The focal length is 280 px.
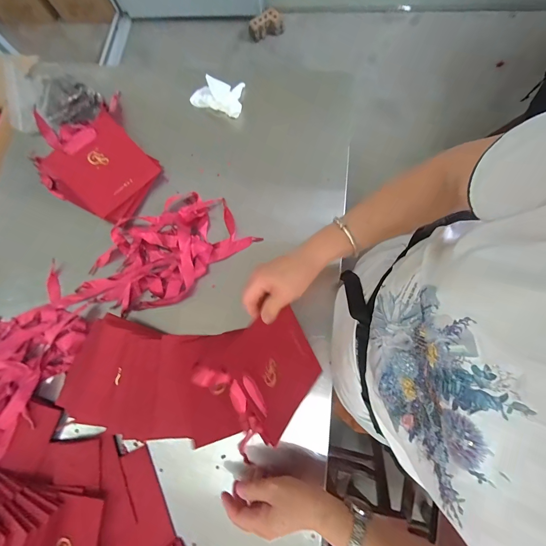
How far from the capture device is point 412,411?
27.4 centimetres

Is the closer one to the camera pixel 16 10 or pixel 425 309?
pixel 425 309

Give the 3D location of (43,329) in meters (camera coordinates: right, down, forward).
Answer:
(-0.403, 0.099, 0.500)

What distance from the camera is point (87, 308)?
50.9 cm

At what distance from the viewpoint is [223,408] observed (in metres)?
0.414

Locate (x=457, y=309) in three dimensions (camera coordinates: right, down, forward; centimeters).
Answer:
(14.1, 2.8, 21.8)

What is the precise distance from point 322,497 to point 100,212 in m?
0.567

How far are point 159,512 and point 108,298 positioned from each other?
349 mm

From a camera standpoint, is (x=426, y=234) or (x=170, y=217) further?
(x=170, y=217)

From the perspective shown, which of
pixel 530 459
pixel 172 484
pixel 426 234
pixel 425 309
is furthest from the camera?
pixel 172 484

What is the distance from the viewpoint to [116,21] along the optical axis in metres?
1.717

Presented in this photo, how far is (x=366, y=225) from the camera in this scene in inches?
13.35

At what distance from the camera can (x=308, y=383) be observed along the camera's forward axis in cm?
41.9

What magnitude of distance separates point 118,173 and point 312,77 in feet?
5.117

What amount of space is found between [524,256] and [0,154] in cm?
99.8

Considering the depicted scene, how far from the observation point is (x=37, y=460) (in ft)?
1.469

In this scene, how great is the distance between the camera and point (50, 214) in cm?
77.1

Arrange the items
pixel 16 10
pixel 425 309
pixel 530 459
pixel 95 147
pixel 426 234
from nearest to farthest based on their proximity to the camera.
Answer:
pixel 530 459 < pixel 425 309 < pixel 426 234 < pixel 95 147 < pixel 16 10

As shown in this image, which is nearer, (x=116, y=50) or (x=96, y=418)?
(x=96, y=418)

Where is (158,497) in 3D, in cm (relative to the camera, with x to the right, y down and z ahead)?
(-17.4, 34.3, 43.9)

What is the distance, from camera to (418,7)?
158.3 cm

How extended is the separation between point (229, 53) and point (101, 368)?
184.3cm

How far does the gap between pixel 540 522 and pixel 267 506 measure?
29.5cm
